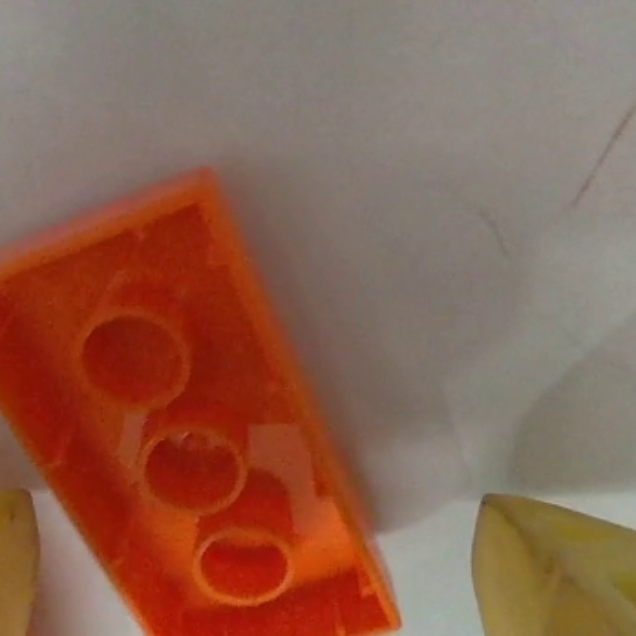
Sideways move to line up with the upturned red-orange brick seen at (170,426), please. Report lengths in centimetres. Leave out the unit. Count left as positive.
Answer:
+1.0
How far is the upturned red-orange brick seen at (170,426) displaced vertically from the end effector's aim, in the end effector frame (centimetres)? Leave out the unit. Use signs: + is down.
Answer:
-2.0
